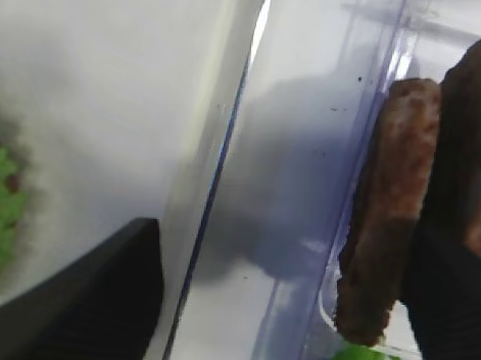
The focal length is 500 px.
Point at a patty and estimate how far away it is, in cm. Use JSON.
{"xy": [393, 181], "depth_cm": 12.9}
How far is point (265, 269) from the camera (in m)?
0.23
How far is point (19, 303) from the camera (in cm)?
7.7
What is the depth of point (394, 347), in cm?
23.2
